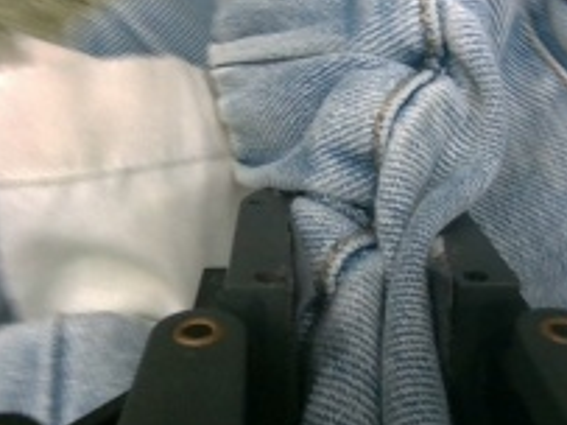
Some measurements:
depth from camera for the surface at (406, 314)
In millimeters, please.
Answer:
about 83 millimeters
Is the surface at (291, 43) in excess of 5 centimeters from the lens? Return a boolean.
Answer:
true
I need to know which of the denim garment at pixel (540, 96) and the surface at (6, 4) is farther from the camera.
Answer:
the surface at (6, 4)
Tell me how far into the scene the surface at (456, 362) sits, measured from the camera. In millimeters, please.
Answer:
about 77 millimeters
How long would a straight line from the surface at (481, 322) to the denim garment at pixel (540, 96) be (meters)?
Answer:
about 0.065 meters
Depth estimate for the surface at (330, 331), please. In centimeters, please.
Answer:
about 8.5 centimeters
